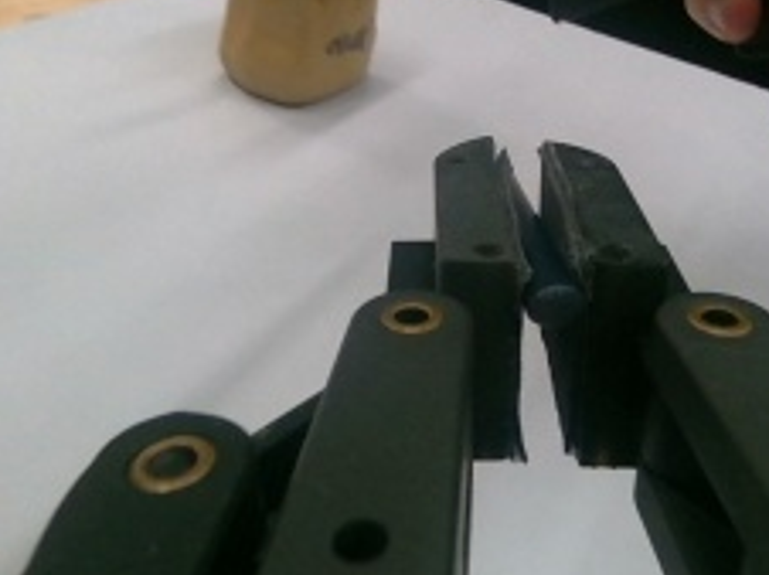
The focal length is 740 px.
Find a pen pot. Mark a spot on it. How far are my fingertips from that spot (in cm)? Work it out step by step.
Where the fingertips would meet: pixel (512, 239), depth ~ 11.2 cm
Pen pot: pixel (297, 35), depth ~ 35.9 cm
Forward = object depth - fingertip depth = 35.9 - 11.2 = 24.7 cm
Right of the fingertips ~ -8.1 cm
Down from the fingertips ~ -8.5 cm
Straight-line distance = sqrt(forward**2 + right**2 + down**2) = sqrt(24.7**2 + (-8.1)**2 + (-8.5)**2) = 27.3 cm
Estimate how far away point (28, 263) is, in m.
0.26
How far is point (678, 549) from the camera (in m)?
0.07
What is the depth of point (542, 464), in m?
0.23
